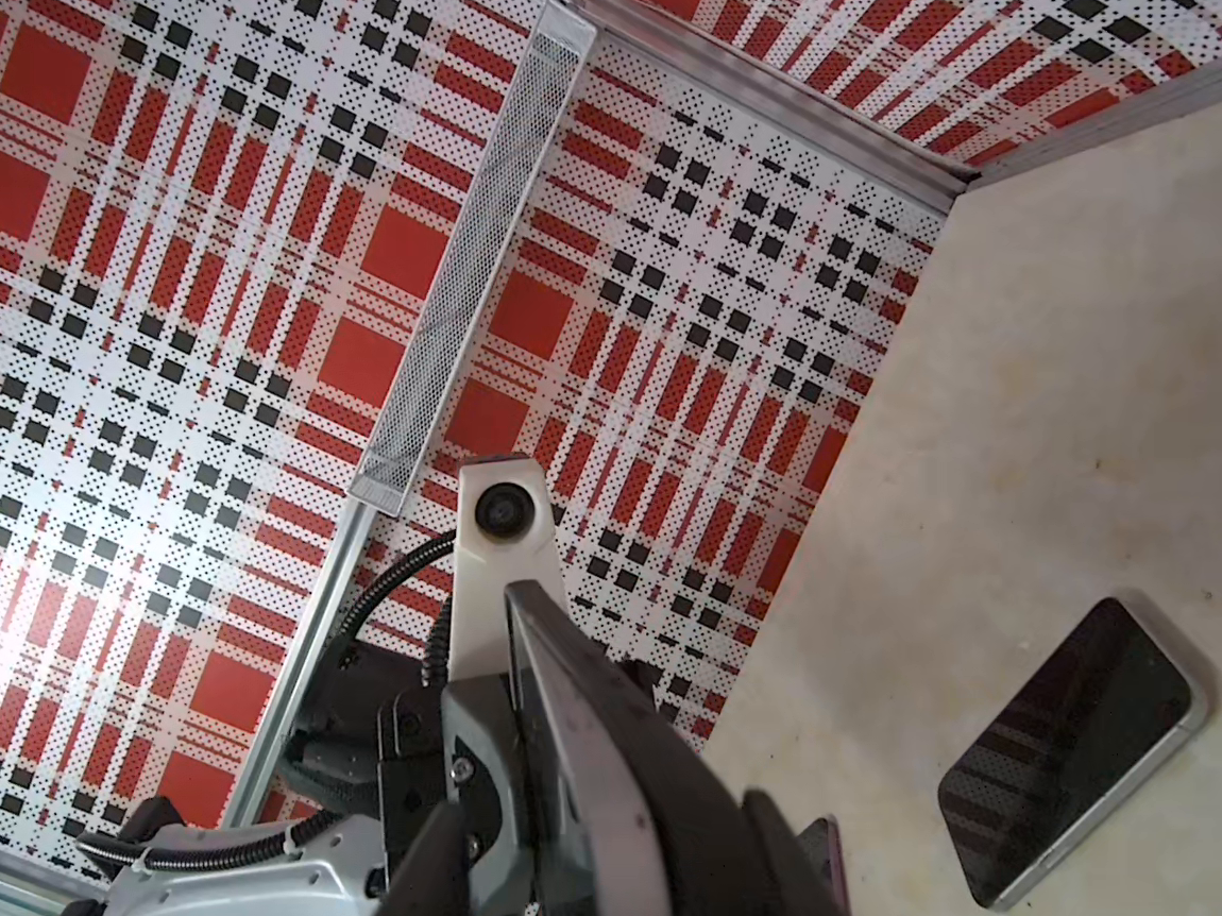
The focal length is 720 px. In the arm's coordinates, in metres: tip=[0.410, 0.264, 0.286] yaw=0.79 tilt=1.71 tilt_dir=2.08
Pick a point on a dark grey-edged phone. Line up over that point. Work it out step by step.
Dark grey-edged phone: pixel (558, 752)
Going straight down, the gripper lands: right of the picture
Offset right in the picture ≈ 0.008 m, ignoring height (the point only appears left of the landing spot because of the viewpoint)
Offset up in the picture ≈ 0.003 m
Picture right, in the arm's axes = (cos(yaw), sin(yaw)) = (cos(0.79), sin(0.79)) = (0.704, 0.710)
Picture up, in the arm's axes = (-sin(yaw), cos(yaw)) = (-0.710, 0.704)
Move = offset right × picture right + offset up × picture up = 0.008 × (0.704, 0.710) + 0.003 × (-0.710, 0.704) = (0.004, 0.008) m
New position = tip + move = (0.410, 0.264) + (0.004, 0.008) = (0.414, 0.272) m
Length of the move = √(0.004² + 0.008²) = 0.009 m
Lined up before the move (within 0.02 m)? 0.009 < 0.02, so yes
